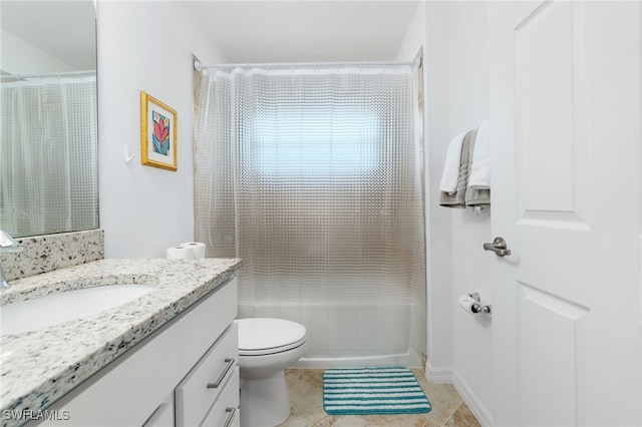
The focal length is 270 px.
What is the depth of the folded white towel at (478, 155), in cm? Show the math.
Opposite edges: (485, 121), (485, 189)
True size ≈ 27.8 cm
Apparent size = 189 - 121 = 68 px
Distance = focal length * true size / apparent size = 270 * 27.8 / 68 = 110.4 cm
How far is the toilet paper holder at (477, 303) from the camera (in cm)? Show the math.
Opposite edges: (470, 306), (490, 306)
True size ≈ 9.3 cm
Apparent size = 490 - 470 = 20 px
Distance = focal length * true size / apparent size = 270 * 9.3 / 20 = 125.5 cm
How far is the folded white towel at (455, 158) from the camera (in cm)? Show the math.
Opposite edges: (462, 132), (450, 194)
True size ≈ 30.6 cm
Apparent size = sqrt((462 - 450)^2 + (194 - 132)^2) = 63 px
Distance = focal length * true size / apparent size = 270 * 30.6 / 63 = 131.1 cm
